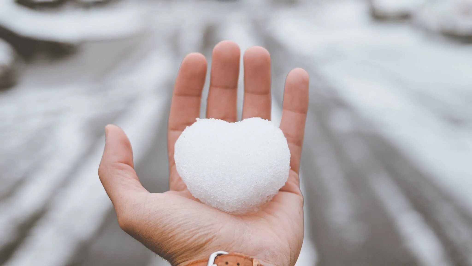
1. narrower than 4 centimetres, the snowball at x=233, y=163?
No.
